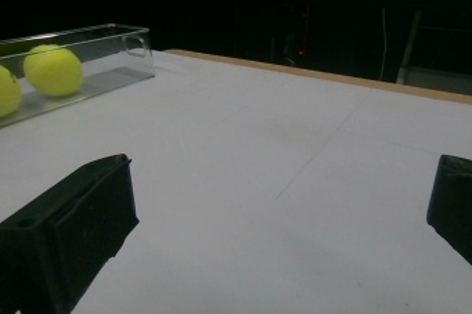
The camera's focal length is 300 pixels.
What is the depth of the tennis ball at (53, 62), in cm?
34.6
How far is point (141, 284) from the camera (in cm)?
16.7
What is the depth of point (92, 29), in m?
0.466
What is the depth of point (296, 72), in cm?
52.8
